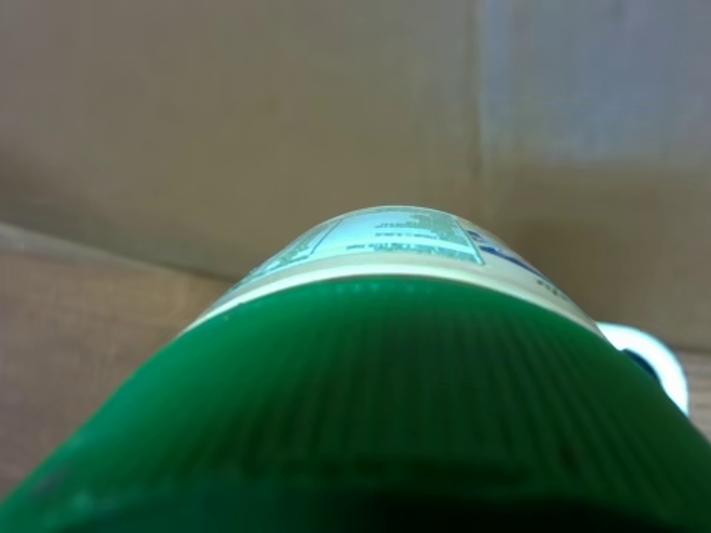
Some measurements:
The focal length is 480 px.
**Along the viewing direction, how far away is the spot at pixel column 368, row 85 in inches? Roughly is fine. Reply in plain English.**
From where the picture was taken, the spot at pixel column 368, row 85 is about 8 inches away.

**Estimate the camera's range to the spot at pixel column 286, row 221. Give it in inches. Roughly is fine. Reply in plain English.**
The distance between the lens and the spot at pixel column 286, row 221 is 12 inches.

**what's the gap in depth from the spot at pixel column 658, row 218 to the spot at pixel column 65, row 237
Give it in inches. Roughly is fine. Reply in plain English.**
The depth gap between the spot at pixel column 658, row 218 and the farther spot at pixel column 65, row 237 is 10 inches.

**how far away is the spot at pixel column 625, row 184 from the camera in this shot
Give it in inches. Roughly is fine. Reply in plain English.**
The range from the camera to the spot at pixel column 625, row 184 is 8 inches.

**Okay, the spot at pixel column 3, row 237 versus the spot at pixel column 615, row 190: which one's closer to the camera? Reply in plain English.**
Between the spot at pixel column 615, row 190 and the spot at pixel column 3, row 237, the nearer to the camera turns out to be the spot at pixel column 615, row 190.

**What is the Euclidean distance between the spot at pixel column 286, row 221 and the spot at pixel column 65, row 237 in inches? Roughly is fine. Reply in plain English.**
Straight-line distance, the spot at pixel column 286, row 221 to the spot at pixel column 65, row 237: 10 inches.

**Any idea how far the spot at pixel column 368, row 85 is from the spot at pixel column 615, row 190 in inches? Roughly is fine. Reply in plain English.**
In the real scene, the spot at pixel column 368, row 85 and the spot at pixel column 615, row 190 are separated by 5 inches, point to point.

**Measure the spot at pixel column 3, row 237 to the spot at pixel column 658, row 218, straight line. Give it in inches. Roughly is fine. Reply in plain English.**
The vector from the spot at pixel column 3, row 237 to the spot at pixel column 658, row 218 has a length of 22 inches.

